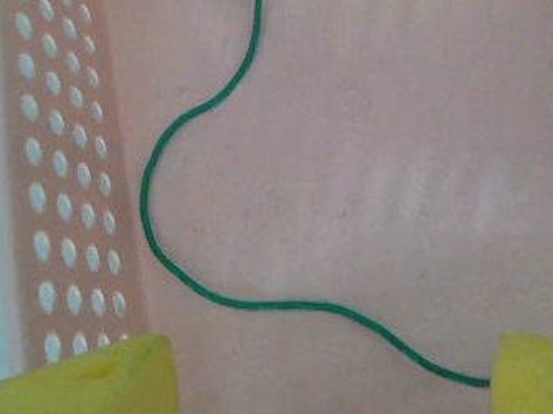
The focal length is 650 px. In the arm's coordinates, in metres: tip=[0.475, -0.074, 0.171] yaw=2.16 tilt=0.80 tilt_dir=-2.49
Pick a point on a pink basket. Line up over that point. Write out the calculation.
Pink basket: pixel (507, 119)
Where the gripper would land: (362, 366)
Error right in the image ≈ 0.061 m
Error up in the image ≈ 0.091 m
Image right, in the arm's axes = (cos(yaw), sin(yaw)) = (cos(2.16), sin(2.16)) = (-0.556, 0.831)
Image up, in the arm's axes = (-sin(yaw), cos(yaw)) = (-0.831, -0.556)
Move = error right × image right + error up × image up = 0.061 × (-0.556, 0.831) + 0.091 × (-0.831, -0.556) = (-0.110, 0.000) m
Goal = tip + move = (0.475, -0.074) + (-0.110, 0.000) = (0.365, -0.074) m
Length of the move = √((-0.110)² + 0.000²) = 0.110 m
Lined up before moving (within 0.02 m)? 0.110 ≥ 0.02, so no
